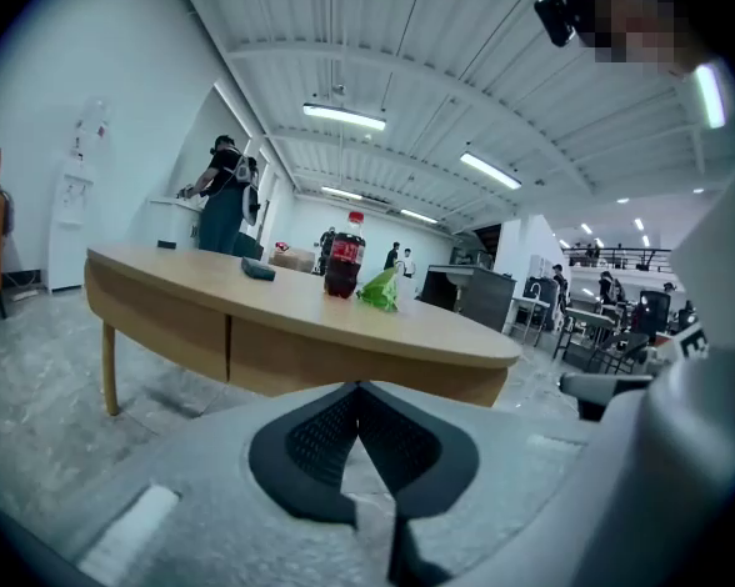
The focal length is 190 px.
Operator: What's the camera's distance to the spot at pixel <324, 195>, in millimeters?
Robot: 5072mm
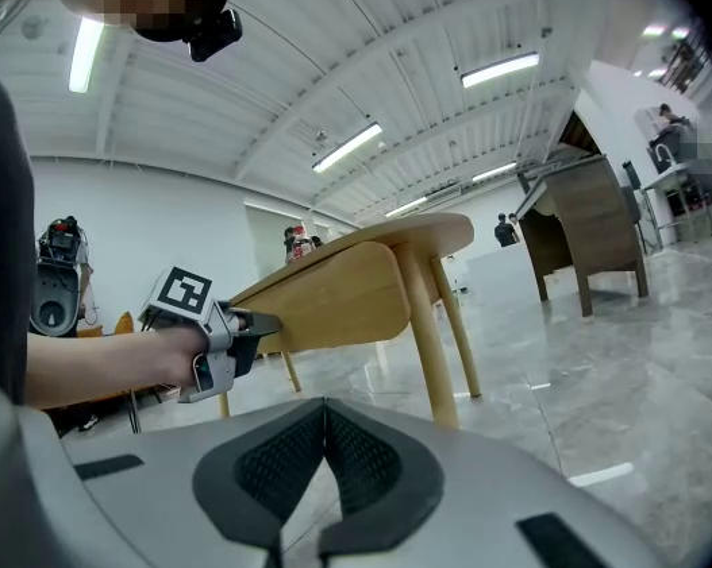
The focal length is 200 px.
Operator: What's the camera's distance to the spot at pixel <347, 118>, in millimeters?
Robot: 2528mm
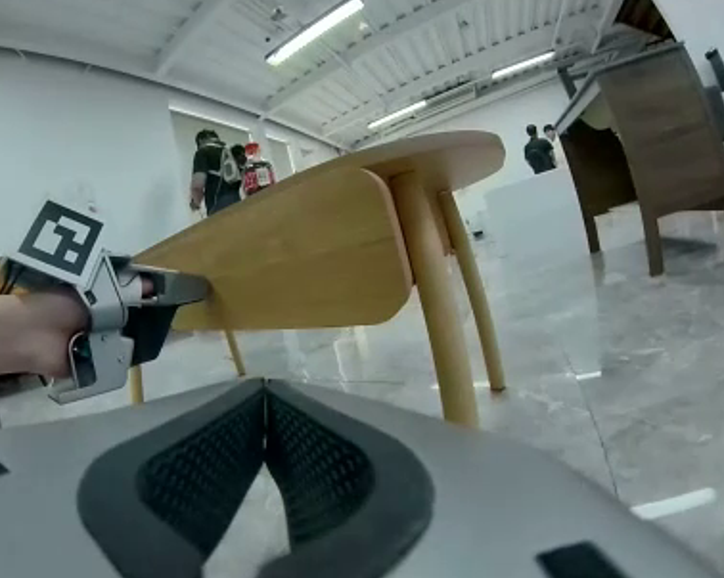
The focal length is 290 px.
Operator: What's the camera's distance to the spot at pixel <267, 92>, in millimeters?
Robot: 3511mm
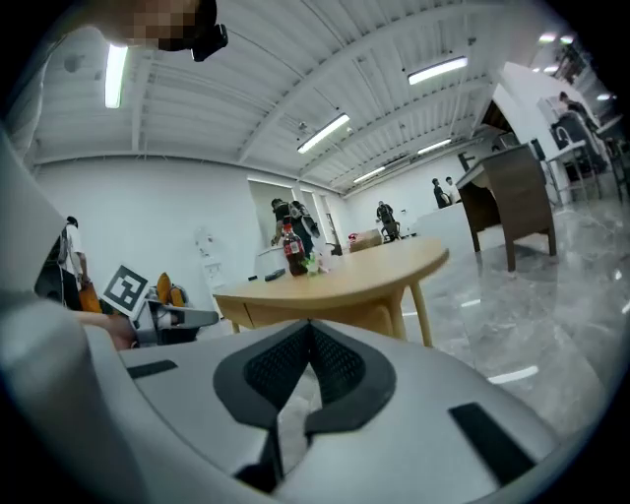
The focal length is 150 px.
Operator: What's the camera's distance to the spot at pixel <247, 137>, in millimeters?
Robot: 2308mm
